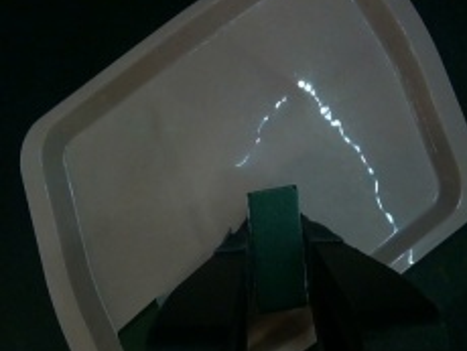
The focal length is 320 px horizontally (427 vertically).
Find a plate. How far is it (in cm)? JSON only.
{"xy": [183, 122], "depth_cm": 17.7}
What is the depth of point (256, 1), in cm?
18.3
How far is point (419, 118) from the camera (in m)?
0.17
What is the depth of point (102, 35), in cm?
18.8
